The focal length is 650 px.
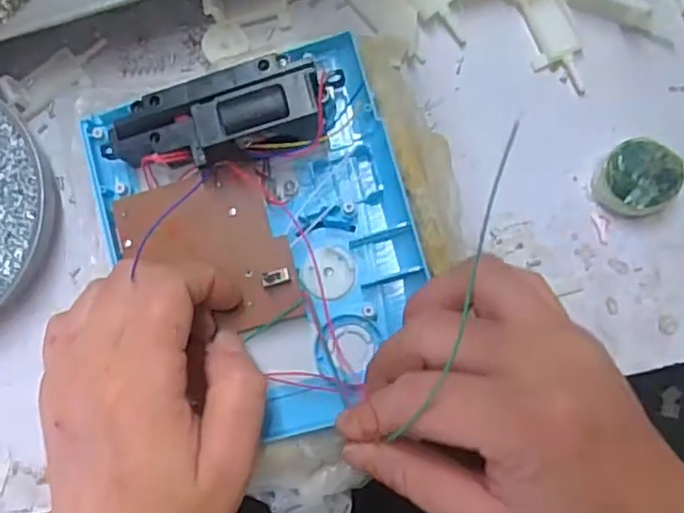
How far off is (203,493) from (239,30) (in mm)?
229

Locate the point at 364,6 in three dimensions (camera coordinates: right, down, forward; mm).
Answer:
(10, -124, 332)

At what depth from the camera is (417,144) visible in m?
0.29

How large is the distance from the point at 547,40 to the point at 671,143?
0.07 meters

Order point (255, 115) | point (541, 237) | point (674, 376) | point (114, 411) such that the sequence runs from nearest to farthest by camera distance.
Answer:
point (114, 411), point (255, 115), point (541, 237), point (674, 376)

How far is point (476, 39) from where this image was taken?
337 millimetres

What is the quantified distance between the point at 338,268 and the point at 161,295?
3.31 inches

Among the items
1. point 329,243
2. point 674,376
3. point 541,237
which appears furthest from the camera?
point 674,376

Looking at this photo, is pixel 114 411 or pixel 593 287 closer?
pixel 114 411

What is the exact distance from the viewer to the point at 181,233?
11.28 inches

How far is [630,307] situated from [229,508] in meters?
0.20

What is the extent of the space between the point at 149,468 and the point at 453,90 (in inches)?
8.96

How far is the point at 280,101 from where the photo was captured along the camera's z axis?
0.26 metres

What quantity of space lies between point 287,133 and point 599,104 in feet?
0.52

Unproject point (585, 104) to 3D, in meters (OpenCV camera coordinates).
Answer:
(0.114, -0.072, 0.331)

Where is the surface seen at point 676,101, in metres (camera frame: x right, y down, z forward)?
(0.154, -0.072, 0.329)

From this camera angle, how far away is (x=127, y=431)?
218mm

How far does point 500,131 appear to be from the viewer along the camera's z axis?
1.085 feet

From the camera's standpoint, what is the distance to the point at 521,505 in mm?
212

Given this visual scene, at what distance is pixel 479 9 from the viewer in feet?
1.11

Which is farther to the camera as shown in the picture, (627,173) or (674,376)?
(674,376)

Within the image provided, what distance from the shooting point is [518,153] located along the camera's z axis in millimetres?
330

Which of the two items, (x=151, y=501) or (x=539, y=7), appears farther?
(x=539, y=7)
